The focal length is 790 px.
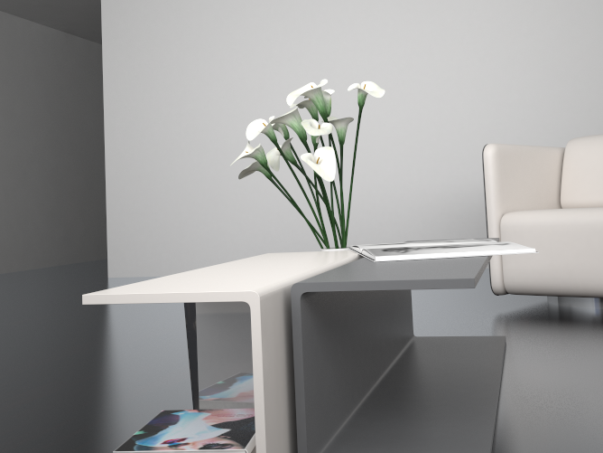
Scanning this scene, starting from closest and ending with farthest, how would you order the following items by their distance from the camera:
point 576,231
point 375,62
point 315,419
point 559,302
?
point 315,419 → point 576,231 → point 559,302 → point 375,62

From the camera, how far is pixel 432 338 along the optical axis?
8.13ft

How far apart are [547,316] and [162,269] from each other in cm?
335

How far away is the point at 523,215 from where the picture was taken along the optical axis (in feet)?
10.1

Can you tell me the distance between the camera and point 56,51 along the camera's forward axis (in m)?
7.63

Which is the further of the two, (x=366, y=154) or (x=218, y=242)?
(x=218, y=242)

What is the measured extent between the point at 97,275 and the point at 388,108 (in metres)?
2.58

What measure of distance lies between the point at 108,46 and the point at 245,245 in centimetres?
180

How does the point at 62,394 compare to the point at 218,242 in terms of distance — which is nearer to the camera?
the point at 62,394

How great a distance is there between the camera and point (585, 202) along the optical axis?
3466mm

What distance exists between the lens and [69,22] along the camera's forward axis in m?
7.35

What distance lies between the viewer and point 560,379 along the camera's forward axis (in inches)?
75.7

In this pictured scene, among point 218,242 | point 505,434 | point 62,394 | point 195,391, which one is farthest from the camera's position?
point 218,242

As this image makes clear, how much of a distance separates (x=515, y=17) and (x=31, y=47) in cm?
452

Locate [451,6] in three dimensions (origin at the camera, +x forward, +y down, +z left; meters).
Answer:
(5.01, -1.42, -0.97)

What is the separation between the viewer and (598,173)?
345cm

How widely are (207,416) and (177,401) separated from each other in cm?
38

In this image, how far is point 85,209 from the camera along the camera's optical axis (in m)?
8.07

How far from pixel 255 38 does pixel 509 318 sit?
319cm

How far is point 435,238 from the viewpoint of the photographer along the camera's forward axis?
16.8 feet

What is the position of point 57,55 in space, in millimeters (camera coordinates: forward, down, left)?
(7639, -1650, 2360)

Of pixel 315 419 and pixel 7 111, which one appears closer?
pixel 315 419

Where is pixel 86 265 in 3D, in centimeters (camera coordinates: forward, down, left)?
(748, 35, 198)
